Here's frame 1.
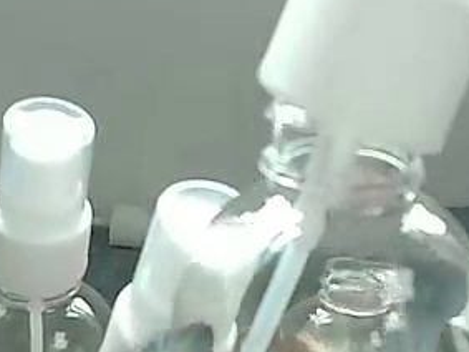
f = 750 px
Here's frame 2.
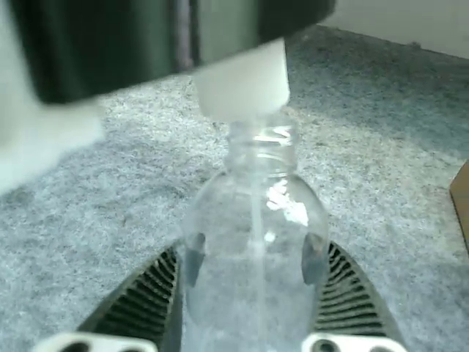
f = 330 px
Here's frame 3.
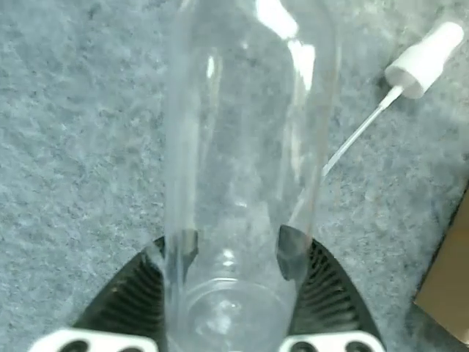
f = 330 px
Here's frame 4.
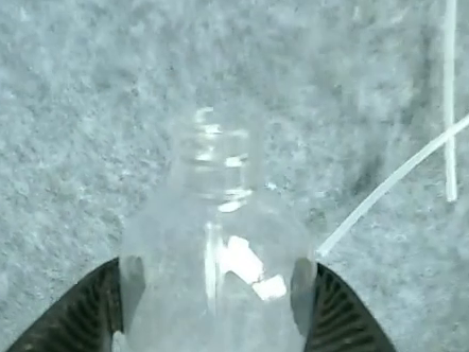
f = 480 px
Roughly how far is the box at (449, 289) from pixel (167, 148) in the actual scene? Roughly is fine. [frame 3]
about 17 cm
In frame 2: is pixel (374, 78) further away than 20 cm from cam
yep
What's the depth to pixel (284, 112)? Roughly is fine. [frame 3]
about 16 cm
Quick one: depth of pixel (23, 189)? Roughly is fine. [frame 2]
about 24 cm
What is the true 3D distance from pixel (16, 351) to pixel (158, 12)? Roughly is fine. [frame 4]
about 11 cm
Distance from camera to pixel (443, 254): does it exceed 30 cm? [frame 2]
nope
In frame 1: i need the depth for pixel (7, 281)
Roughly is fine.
about 17 cm
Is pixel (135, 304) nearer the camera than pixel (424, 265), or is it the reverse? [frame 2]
pixel (135, 304)
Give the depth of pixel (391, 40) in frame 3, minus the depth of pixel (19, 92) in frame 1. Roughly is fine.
-21 cm
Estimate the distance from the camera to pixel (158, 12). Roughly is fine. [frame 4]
about 15 cm
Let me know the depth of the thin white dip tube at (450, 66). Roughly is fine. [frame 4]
about 17 cm
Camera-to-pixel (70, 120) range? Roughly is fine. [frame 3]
about 17 cm
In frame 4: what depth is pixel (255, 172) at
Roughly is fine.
about 17 cm
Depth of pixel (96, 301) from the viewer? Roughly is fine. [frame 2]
about 19 cm
